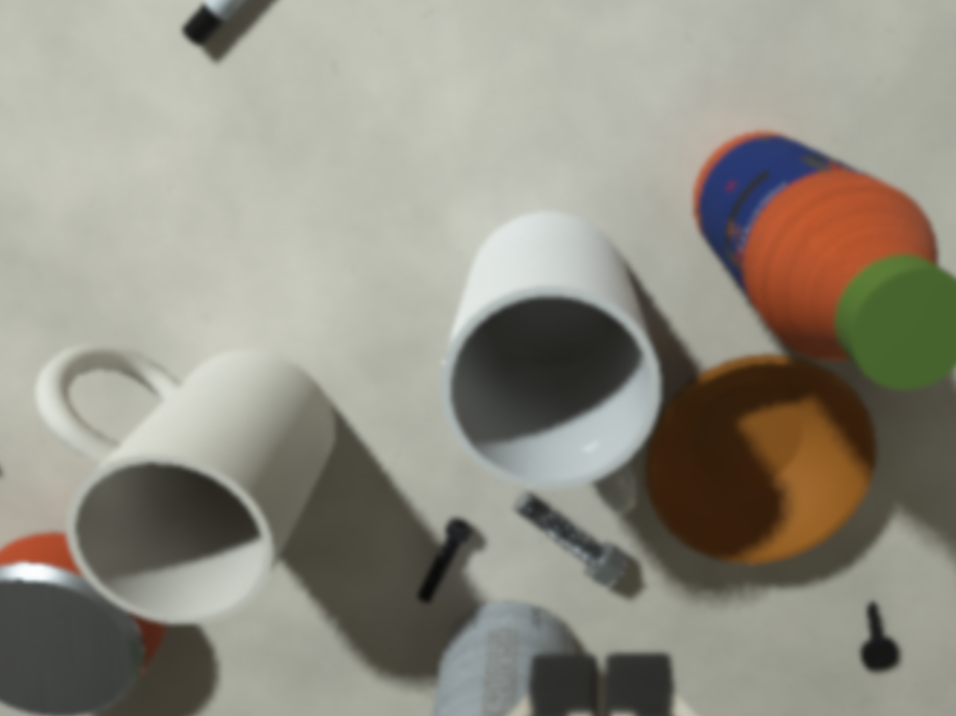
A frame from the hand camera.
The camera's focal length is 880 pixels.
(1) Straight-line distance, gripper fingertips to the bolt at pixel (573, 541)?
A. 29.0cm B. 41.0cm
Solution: A
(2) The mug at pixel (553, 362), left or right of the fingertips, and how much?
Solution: 1.9cm to the left
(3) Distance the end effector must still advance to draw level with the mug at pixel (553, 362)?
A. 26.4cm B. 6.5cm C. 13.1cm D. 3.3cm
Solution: A
